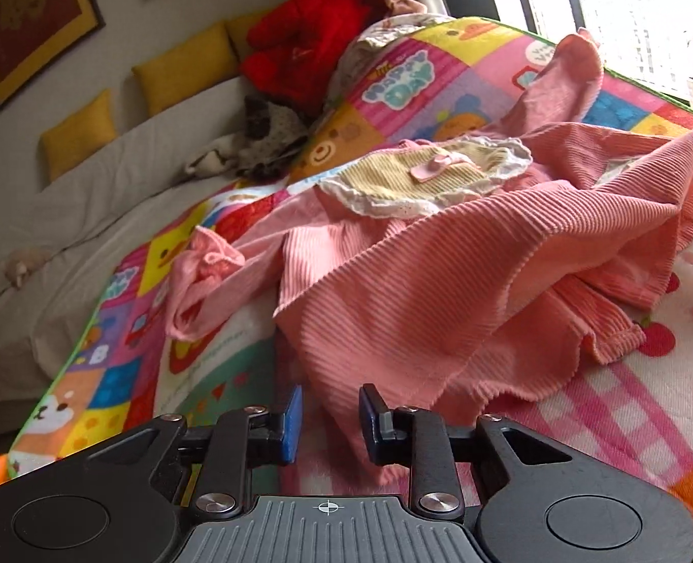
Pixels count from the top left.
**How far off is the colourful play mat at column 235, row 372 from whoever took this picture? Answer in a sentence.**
Its depth is about 0.261 meters.

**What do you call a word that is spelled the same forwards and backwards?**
A word that reads the same in both directions is called a palindrome.

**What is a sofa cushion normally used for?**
It is used to make sitting or leaning back more comfortable.

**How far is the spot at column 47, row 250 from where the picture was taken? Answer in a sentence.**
I'd estimate 1.194 meters.

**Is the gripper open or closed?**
The gripper is open, with a gap between its two fingers.

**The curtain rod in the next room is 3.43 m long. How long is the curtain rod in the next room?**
The curtain rod in the next room is 3.43 m long.

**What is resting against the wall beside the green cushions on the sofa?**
The cushions are yellow, not green; a bright red plush-looking item is near them.

